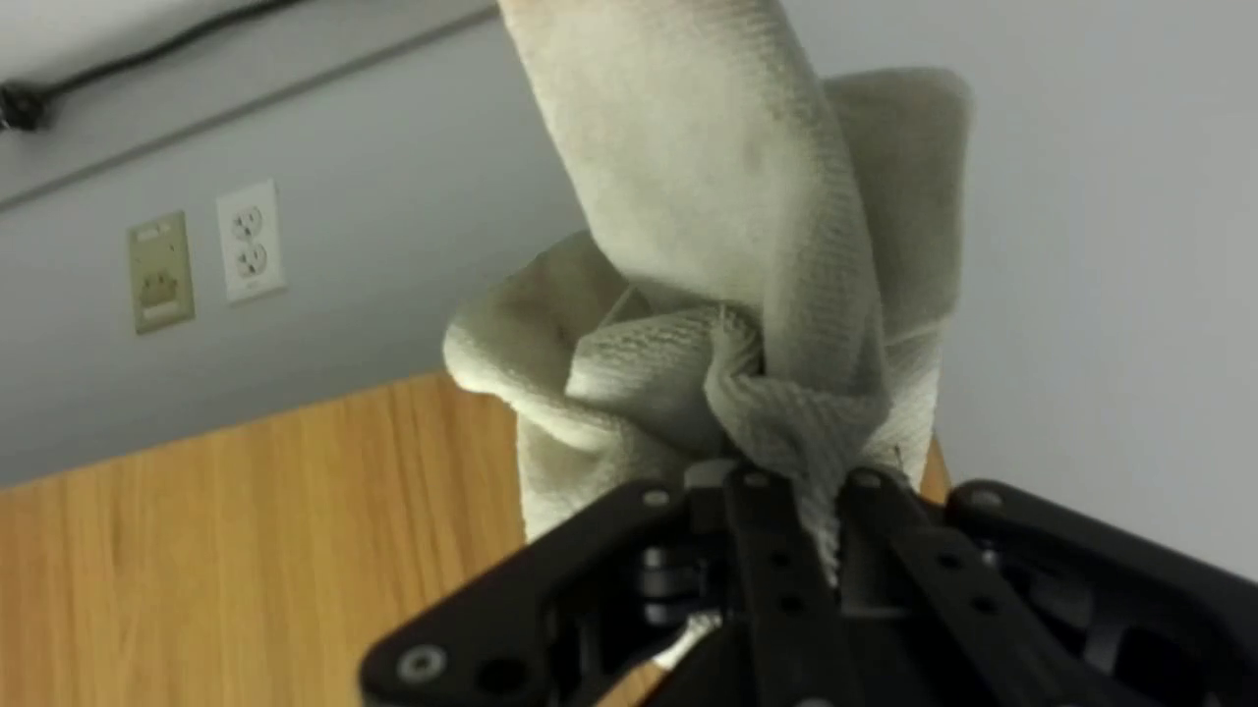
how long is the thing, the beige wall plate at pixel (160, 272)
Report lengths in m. 0.118 m
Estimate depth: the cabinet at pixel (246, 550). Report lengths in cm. 23.1 cm
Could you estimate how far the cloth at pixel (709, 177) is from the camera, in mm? 149 mm
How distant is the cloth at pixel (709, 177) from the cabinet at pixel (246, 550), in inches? 7.5 in
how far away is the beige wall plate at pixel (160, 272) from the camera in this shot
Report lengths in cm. 74.2 cm
